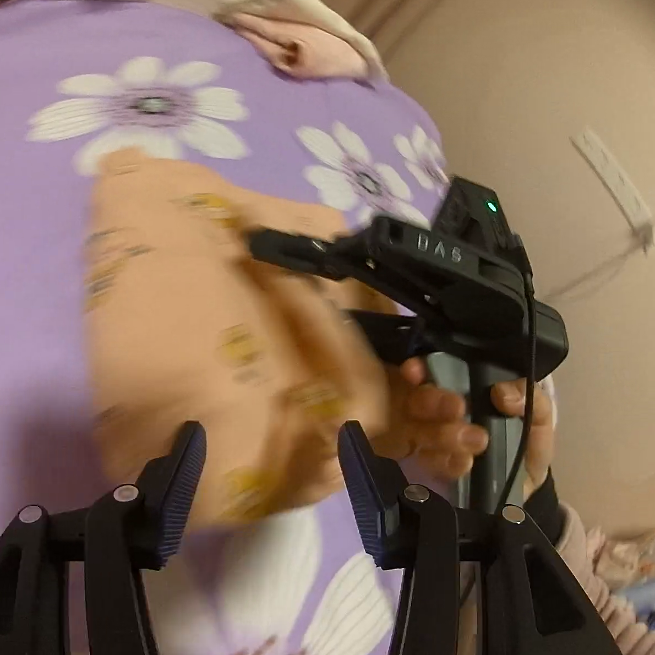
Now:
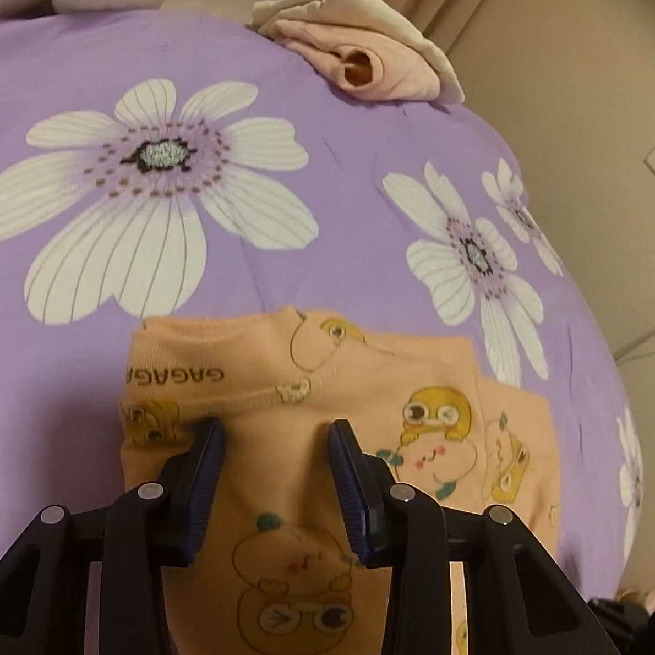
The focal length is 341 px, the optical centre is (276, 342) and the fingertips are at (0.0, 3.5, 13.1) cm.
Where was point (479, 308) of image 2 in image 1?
[361, 207]
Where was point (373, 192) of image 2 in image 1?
[289, 136]
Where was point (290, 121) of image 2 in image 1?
[238, 90]
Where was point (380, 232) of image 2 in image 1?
[289, 159]
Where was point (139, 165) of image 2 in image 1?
[136, 110]
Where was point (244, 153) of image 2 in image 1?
[205, 108]
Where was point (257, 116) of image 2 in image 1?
[214, 86]
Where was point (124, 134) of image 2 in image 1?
[126, 91]
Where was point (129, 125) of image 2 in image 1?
[129, 86]
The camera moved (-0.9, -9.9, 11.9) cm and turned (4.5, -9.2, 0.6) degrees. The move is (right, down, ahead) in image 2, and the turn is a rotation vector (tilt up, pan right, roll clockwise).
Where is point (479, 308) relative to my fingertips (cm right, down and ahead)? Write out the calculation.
Match in image 1: (361, 207)
Lens distortion: too large to triangulate
Estimated depth ≈ 23.4 cm
Right of the camera ≈ 16.0 cm
Down from the camera ≈ -2.7 cm
From the fingertips = (right, down, depth) - fingertips = (16.0, -2.7, 23.4) - (0.0, 3.5, 13.1) = (16.0, -6.2, 10.3) cm
Is that point where the fingertips would close? no
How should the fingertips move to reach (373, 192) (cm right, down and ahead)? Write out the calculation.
Match in image 1: (289, 136)
Lens distortion: too large to triangulate
Estimated depth ≈ 25.7 cm
Right of the camera ≈ 8.1 cm
Down from the camera ≈ -12.6 cm
From the fingertips = (right, down, depth) - fingertips = (8.1, -12.6, 25.7) - (0.0, 3.5, 13.1) = (8.1, -16.1, 12.6) cm
Is that point where the fingertips would close? no
